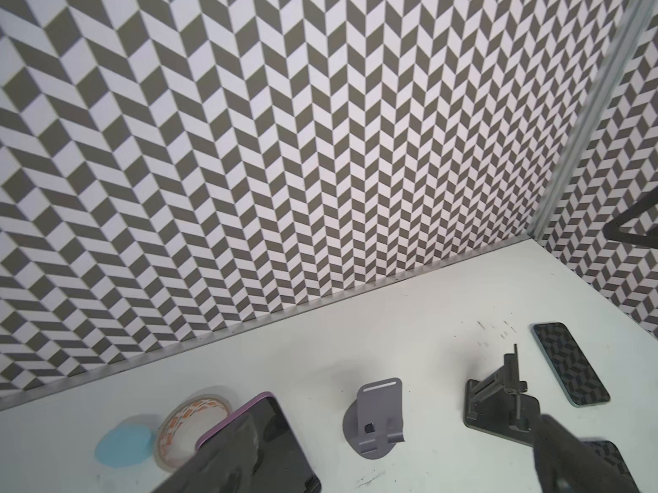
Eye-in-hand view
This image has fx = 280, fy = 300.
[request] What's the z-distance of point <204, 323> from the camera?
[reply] 55.7 cm
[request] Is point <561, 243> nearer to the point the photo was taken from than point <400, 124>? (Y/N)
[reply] N
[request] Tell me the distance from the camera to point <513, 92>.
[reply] 45.2 cm
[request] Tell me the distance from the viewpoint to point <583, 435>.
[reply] 33.1 cm
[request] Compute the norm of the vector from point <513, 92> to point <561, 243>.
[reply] 42.0 cm
